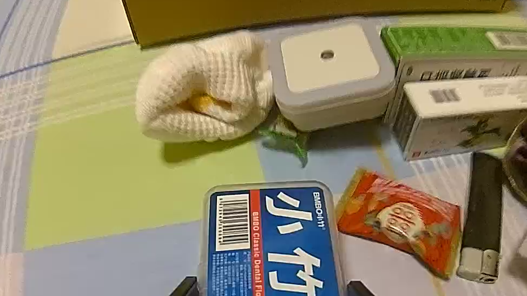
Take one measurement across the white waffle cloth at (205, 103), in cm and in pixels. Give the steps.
Real size ≈ 5.5 cm
Endpoints: (192, 42), (213, 140)
Size in the image = √((213 - 192)² + (140 - 42)²) = 100 px
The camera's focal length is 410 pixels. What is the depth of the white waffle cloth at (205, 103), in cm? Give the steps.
Distance from the camera = focal length · real size / size in the image = 410 · 5.5 / 100 = 22.6 cm
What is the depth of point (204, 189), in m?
0.222
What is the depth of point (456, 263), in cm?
19.6
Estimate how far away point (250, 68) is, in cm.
21.6
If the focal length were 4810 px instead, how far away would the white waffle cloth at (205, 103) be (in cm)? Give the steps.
Distance from the camera = focal length · real size / size in the image = 4810 · 5.5 / 100 = 264.6 cm
